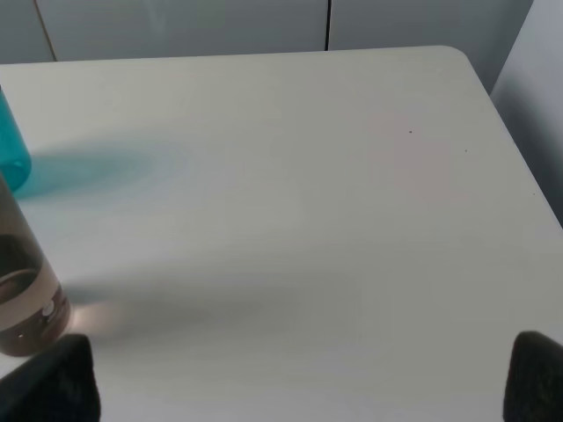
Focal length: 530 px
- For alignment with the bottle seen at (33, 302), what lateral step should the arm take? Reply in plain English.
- Laterally, the bottle seen at (33, 302) lies away from the gripper tips by 6.4 in left.
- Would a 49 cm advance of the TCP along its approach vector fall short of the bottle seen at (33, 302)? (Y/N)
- N
